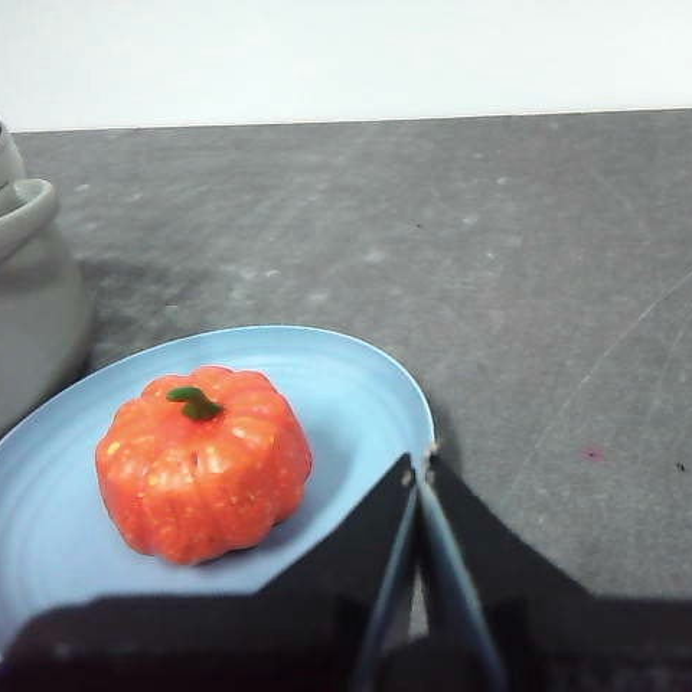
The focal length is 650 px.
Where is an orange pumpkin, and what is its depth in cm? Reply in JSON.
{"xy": [203, 460], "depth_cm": 23.2}
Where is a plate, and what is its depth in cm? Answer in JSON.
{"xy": [35, 541], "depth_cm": 27.5}
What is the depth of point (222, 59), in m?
0.752
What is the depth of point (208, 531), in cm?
23.6
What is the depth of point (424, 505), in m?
0.108
